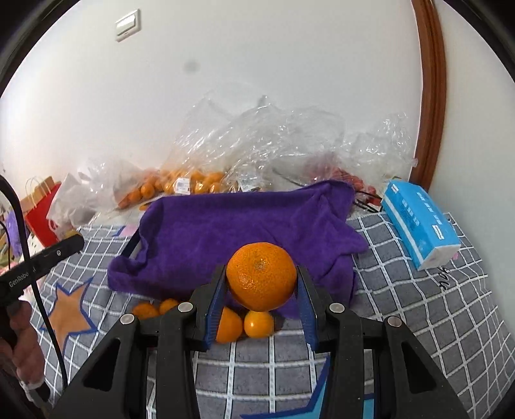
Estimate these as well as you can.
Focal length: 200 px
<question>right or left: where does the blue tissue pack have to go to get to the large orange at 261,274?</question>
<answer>Left</answer>
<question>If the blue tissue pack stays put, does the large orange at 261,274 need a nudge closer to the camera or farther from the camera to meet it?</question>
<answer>Farther</answer>
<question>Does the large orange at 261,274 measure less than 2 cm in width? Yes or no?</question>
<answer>No</answer>
